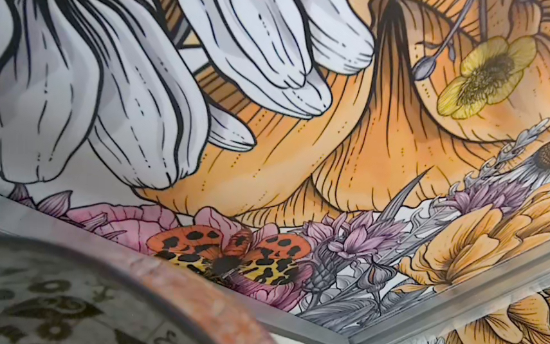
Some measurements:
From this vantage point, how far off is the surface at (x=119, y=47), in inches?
8.4 inches
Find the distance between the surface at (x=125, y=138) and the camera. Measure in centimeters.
25.0 centimeters
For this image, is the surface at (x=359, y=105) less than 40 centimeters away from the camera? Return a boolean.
true
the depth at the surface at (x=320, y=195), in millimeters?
327 millimeters
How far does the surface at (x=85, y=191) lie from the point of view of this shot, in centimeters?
27.5 centimeters
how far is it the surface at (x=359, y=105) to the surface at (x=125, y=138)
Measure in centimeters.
13.5 centimeters
